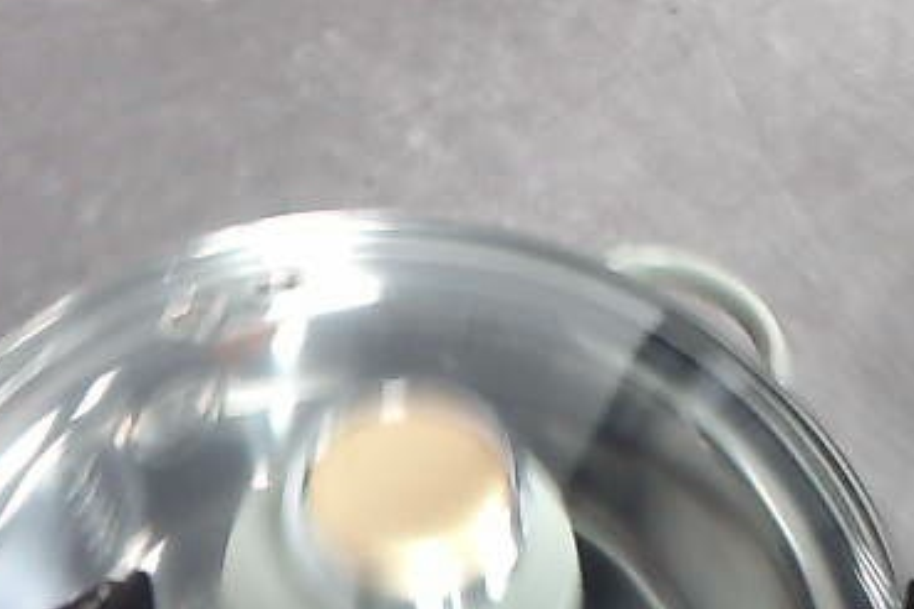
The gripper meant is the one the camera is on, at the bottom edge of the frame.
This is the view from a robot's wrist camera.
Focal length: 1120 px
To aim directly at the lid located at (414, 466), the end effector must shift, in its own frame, down.
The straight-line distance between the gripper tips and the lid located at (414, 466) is 8.7 cm.
